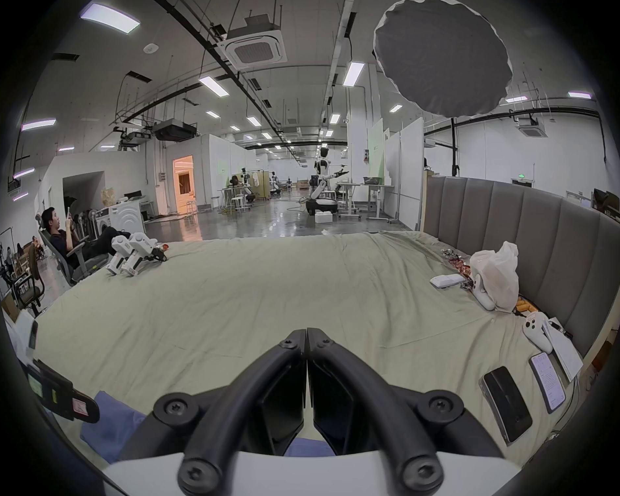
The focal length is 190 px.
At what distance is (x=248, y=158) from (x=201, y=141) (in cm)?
201.8

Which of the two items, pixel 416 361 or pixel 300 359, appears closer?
pixel 300 359

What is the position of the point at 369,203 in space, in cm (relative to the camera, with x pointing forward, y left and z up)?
(452.0, -153.0, 114.4)

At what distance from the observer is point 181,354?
0.906 ft

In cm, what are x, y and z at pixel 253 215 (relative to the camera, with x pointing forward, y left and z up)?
(452.5, 142.2, 81.6)

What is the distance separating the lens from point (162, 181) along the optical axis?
5.455 m

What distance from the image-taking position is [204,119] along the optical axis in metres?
5.387

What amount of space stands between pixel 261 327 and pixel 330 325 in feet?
0.501

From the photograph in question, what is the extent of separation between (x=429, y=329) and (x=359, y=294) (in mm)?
208

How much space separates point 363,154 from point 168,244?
5.661m

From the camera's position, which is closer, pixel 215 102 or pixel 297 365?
pixel 297 365

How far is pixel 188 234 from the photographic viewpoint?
11.137 ft

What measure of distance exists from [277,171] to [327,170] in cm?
368.4

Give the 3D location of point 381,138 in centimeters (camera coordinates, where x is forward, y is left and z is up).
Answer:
(316.1, -142.5, 220.6)

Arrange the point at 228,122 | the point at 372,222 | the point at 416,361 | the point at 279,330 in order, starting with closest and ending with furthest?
the point at 416,361 < the point at 279,330 < the point at 372,222 < the point at 228,122

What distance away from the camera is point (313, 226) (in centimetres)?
330.0

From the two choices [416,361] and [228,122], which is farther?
[228,122]

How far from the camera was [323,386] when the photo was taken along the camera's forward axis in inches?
2.85

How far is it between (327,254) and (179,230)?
437.4 centimetres

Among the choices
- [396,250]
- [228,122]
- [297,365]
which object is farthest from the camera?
[228,122]

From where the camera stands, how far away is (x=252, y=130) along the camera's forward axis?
21.204 feet

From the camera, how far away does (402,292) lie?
1.557 ft

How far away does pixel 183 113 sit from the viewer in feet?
14.981
